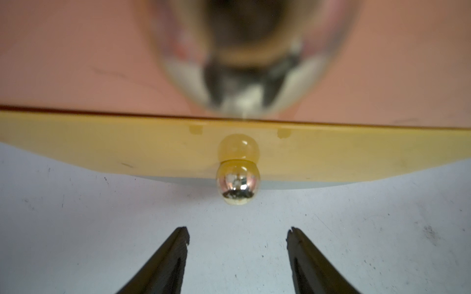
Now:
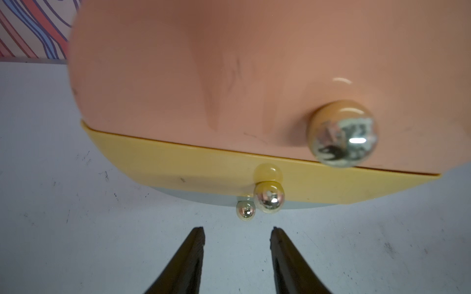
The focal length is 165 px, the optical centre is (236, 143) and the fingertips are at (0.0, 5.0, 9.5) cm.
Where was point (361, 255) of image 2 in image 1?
[390, 241]
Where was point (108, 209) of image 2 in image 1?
[99, 193]
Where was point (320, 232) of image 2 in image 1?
[335, 214]
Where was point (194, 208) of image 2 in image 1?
[185, 190]
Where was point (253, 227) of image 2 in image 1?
[251, 209]
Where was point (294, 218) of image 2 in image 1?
[303, 198]
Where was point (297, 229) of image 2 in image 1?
[306, 211]
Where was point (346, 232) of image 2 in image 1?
[370, 213]
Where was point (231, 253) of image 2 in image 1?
[227, 237]
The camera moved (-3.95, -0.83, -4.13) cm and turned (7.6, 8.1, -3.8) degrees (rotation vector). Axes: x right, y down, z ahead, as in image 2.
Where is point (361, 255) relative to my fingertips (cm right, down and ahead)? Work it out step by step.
Match in image 1: (390, 241)
Lens distortion: small, but non-square pixels can throw off triangulation
Depth by eye ≈ 25.0 cm
Right of the camera ≈ 19.0 cm
Down from the camera ≈ 16.0 cm
From the fingertips = (right, down, depth) - fingertips = (19.0, 16.0, 25.0) - (0.0, 5.0, 9.5) = (19.0, 11.0, 15.5) cm
Between the fingers? no
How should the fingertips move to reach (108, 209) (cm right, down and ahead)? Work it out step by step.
Match in image 1: (99, 193)
Lens distortion: small
With the camera's turn undone = (99, 193) rotated by (-7.6, -8.1, 3.8) degrees = (40, 216)
Parallax in x = 40 - 108 = -68 px
Pixels from centre = 40 - 236 = -196 px
Depth = (focal length · move right - pixels from centre · move ahead) / parallax = (165 · (-3.95) - (-196) · (-4.13)) / (-68) = (-651.75 - 809.48) / (-68) = -1461.23 / (-68) = 21.5 cm
Right of the camera ≈ -16.7 cm
Down from the camera ≈ 8.1 cm
From the fingertips = (right, down, depth) - fingertips = (-16.7, 8.1, 21.5) - (0.0, 5.0, 9.5) = (-16.7, 3.1, 12.0) cm
Between the fingers? no
